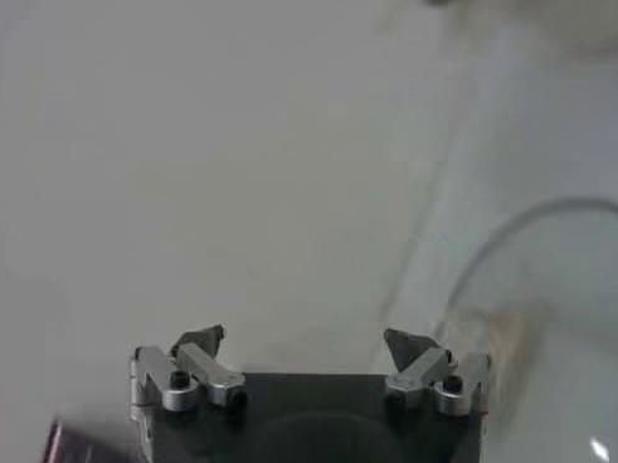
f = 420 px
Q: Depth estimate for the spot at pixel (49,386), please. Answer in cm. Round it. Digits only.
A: 63
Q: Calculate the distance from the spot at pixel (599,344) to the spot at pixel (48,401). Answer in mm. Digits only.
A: 726
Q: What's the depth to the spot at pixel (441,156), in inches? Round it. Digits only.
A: 23
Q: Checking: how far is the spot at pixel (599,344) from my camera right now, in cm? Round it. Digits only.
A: 28
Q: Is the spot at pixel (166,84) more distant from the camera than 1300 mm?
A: No
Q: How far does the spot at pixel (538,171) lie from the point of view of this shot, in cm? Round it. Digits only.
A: 38
